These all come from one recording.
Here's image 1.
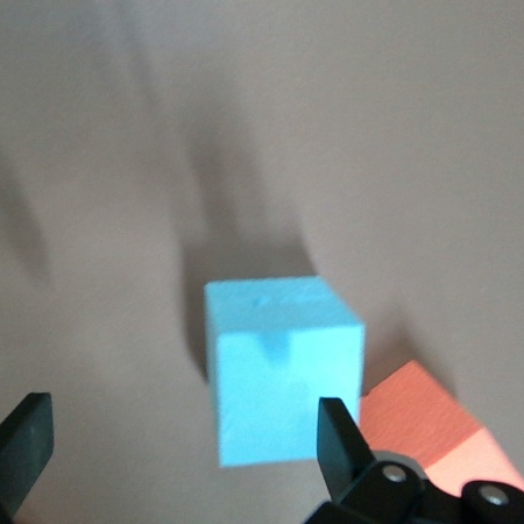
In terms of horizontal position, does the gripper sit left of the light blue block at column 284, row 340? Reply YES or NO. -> YES
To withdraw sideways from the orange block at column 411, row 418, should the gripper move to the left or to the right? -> left
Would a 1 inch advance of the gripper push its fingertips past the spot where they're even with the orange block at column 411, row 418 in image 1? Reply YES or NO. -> NO
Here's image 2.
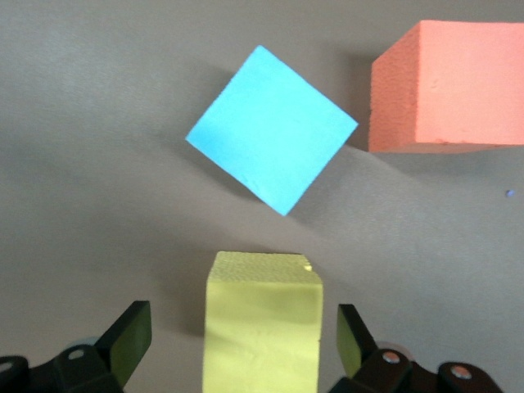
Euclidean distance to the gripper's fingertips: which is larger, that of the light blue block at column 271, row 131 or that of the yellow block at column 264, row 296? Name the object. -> light blue block
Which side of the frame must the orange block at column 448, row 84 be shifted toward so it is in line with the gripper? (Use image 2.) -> left
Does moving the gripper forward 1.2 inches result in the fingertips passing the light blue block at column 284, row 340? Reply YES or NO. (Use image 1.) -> YES
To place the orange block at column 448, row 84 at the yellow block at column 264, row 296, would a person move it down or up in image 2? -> down
